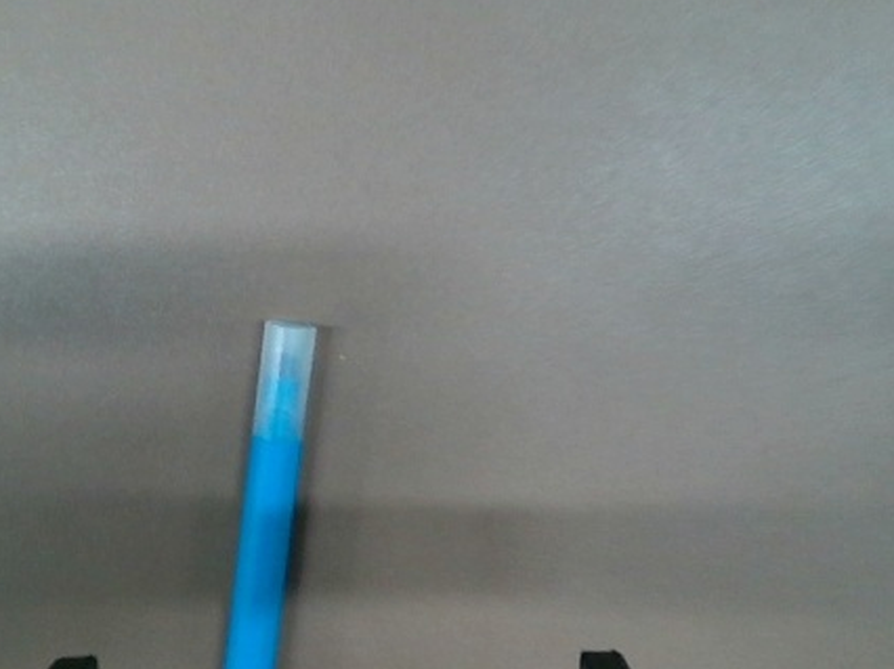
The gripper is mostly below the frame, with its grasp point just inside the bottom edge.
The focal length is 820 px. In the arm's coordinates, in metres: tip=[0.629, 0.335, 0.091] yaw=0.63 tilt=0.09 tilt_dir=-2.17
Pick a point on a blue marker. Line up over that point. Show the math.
Blue marker: pixel (267, 537)
Going straight down, the gripper lands at: (381, 522)
Error right in the picture ≈ -0.034 m
Error up in the picture ≈ 0.000 m
Picture right, in the arm's axes = (cos(yaw), sin(yaw)) = (cos(0.63), sin(0.63)) = (0.808, 0.589)
Picture up, in the arm's axes = (-sin(yaw), cos(yaw)) = (-0.589, 0.808)
Move = error right × picture right + error up × picture up = -0.034 × (0.808, 0.589) + 0.000 × (-0.589, 0.808) = (-0.027, -0.020) m
Goal = tip + move = (0.629, 0.335) + (-0.027, -0.020) = (0.602, 0.315) m
Length of the move = √((-0.027)² + (-0.020)²) = 0.034 m
Already lined up (within 0.02 m)? 0.034 ≥ 0.02, so no
